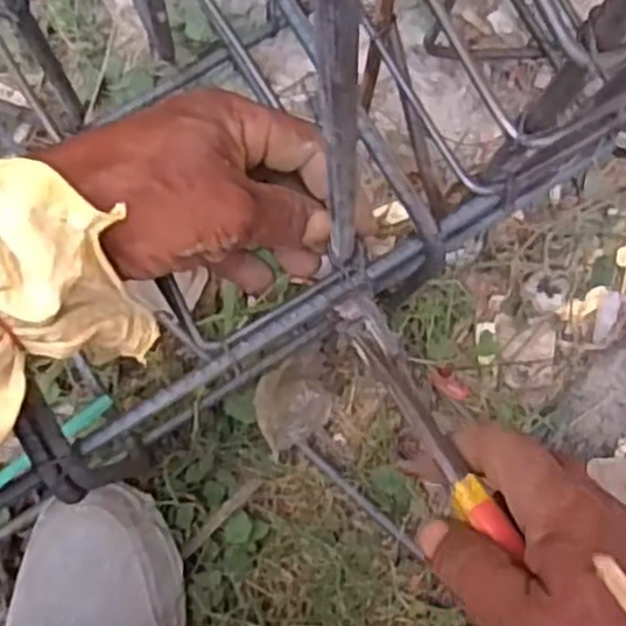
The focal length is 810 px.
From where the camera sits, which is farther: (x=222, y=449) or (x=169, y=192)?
(x=222, y=449)

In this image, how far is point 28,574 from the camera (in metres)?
0.50

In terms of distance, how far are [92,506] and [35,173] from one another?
270 millimetres

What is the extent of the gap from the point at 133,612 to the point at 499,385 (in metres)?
0.28

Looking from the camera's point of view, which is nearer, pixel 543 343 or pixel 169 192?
pixel 169 192

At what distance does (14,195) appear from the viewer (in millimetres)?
274

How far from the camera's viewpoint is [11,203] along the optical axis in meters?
0.27

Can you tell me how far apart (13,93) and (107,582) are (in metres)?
0.34

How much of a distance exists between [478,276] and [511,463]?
0.30m

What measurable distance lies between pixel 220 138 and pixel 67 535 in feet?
0.92

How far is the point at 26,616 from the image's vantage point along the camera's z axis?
494 mm

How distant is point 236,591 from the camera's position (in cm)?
52.6

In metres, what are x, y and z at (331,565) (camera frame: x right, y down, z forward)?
(0.013, 0.170, 0.548)

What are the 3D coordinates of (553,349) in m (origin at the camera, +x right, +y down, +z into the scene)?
(0.175, 0.026, 0.577)

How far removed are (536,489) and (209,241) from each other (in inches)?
6.07

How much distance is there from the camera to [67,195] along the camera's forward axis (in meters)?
0.28

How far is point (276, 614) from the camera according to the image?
546mm

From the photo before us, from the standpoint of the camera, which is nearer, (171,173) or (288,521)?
(171,173)

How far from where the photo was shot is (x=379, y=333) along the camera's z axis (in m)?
0.36

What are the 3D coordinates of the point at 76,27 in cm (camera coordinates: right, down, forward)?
(-16.4, -20.1, 60.4)

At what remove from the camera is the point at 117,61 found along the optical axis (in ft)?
2.00
